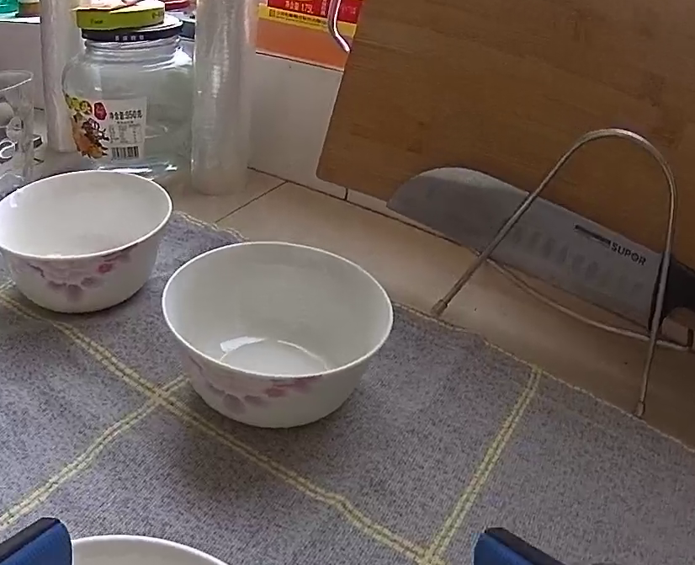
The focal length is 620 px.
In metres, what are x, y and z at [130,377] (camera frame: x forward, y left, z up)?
(0.309, 0.112, -0.048)

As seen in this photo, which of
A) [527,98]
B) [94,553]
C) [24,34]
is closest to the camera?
[94,553]

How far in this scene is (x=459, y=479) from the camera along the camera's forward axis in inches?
11.34

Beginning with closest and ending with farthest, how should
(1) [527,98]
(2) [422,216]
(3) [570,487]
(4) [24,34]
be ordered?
(3) [570,487], (1) [527,98], (2) [422,216], (4) [24,34]

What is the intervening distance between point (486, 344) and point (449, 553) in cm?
15.5

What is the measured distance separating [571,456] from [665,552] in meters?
0.074

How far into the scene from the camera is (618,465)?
1.024ft

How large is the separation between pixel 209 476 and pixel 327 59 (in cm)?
34.8

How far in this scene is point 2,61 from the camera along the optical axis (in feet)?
2.156

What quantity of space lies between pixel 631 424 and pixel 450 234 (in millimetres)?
162

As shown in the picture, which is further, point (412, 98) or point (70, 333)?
point (412, 98)

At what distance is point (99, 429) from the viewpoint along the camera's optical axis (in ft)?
0.899

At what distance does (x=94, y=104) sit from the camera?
1.477 ft

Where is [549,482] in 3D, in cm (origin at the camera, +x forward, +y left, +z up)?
(29.4, -10.4, -9.7)

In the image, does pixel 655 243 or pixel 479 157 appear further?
pixel 479 157

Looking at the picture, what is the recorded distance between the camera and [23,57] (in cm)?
63.8

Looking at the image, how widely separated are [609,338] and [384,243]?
179 millimetres

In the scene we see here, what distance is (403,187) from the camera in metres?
0.396

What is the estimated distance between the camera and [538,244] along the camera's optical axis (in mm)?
370

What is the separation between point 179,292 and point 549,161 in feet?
0.752

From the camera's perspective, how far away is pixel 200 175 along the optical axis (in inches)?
19.68

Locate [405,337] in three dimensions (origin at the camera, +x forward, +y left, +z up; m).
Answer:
(0.374, -0.035, -0.032)

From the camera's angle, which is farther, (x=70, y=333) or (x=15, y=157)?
(x=15, y=157)
